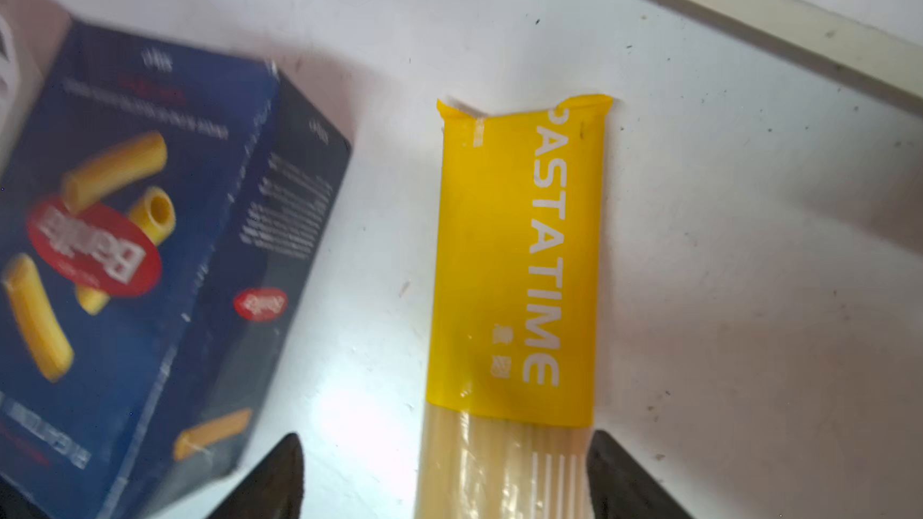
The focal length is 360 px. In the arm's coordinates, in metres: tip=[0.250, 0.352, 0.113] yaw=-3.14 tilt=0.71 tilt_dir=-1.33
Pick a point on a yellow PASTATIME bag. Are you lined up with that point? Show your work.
Yellow PASTATIME bag: at (511, 366)
Spot straight below the gripper: (467, 399)
Gap right in the image: about 0.021 m
Gap up in the image: about 0.014 m
Image right, in the arm's axes = (cos(yaw), sin(yaw)) = (cos(-3.14), sin(-3.14)) = (-1.000, -0.002)
Image up, in the arm's axes = (-sin(yaw), cos(yaw)) = (0.002, -1.000)
Move = gap right * image right + gap up * image up = 0.021 * (-1.000, -0.002) + 0.014 * (0.002, -1.000) = (-0.021, -0.014) m
Target = tip + move = (0.250, 0.352) + (-0.021, -0.014) = (0.229, 0.338) m
Distance to move = sqrt((-0.021)^2 + (-0.014)^2) = 0.025 m
Lined up (within 0.02 m)? 0.025 >= 0.02, so no
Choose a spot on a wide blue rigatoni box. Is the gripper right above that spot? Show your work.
Wide blue rigatoni box: at (126, 302)
Spot straight below the gripper: (467, 399)
Gap right in the image: about -0.144 m
Gap up in the image: about 0.041 m
Image right, in the arm's axes = (cos(yaw), sin(yaw)) = (cos(-3.14), sin(-3.14)) = (-1.000, -0.002)
Image up, in the arm's axes = (-sin(yaw), cos(yaw)) = (0.002, -1.000)
Move = gap right * image right + gap up * image up = -0.144 * (-1.000, -0.002) + 0.041 * (0.002, -1.000) = (0.144, -0.041) m
Target = tip + move = (0.250, 0.352) + (0.144, -0.041) = (0.394, 0.311) m
Distance to move = sqrt(0.144^2 + (-0.041)^2) = 0.150 m
Lined up (within 0.02 m)? 0.150 >= 0.02, so no
